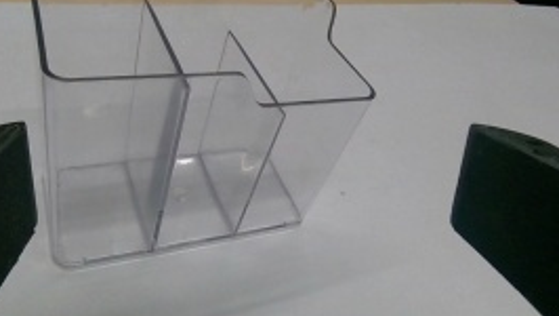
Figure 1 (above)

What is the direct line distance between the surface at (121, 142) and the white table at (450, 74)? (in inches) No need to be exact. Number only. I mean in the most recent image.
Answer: 14
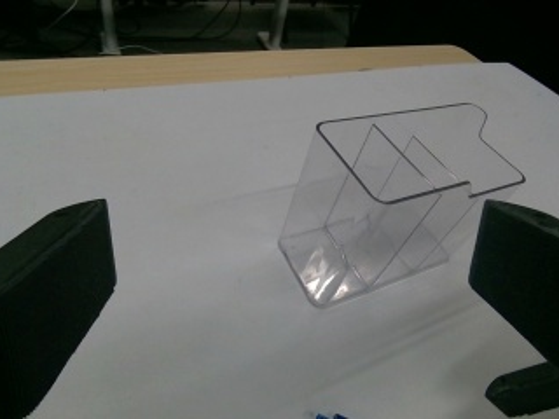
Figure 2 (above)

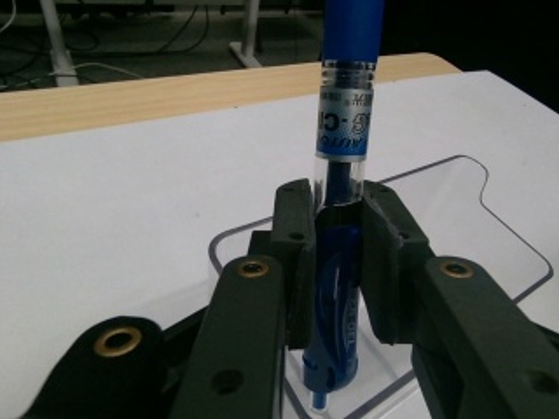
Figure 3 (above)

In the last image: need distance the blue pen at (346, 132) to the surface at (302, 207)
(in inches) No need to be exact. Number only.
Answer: 1
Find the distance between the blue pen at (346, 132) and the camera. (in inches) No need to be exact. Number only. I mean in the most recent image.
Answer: 4
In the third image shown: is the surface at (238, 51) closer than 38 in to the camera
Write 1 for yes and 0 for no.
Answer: 0
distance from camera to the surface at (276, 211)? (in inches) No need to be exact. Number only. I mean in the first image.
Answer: 9
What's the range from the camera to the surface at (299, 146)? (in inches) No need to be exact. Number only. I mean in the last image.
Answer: 13
